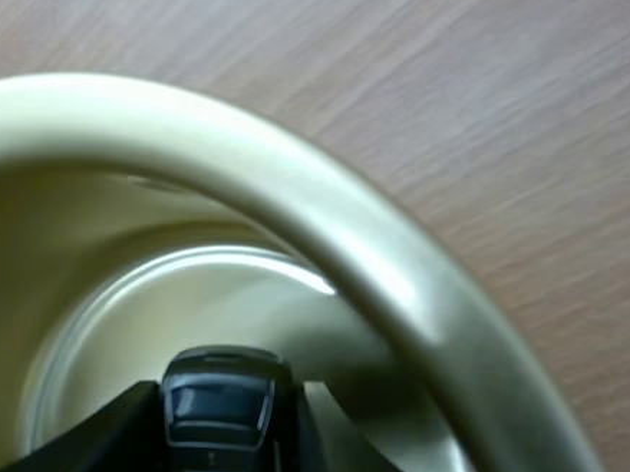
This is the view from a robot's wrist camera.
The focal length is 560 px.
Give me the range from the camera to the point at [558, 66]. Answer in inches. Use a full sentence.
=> Seen from the camera, the point at [558, 66] lies at a depth of 4.4 inches.
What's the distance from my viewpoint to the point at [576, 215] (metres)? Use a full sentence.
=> The range from the camera to the point at [576, 215] is 0.112 metres.
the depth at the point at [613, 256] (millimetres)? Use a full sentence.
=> Measured from the camera, the point at [613, 256] is 108 millimetres away.
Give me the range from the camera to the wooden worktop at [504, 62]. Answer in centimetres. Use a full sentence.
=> Measured from the camera, the wooden worktop at [504, 62] is 11.8 centimetres away.
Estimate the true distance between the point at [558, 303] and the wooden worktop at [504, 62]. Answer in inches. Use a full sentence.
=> The distance separating the point at [558, 303] and the wooden worktop at [504, 62] is roughly 2.0 inches.
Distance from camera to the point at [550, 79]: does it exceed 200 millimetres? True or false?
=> False
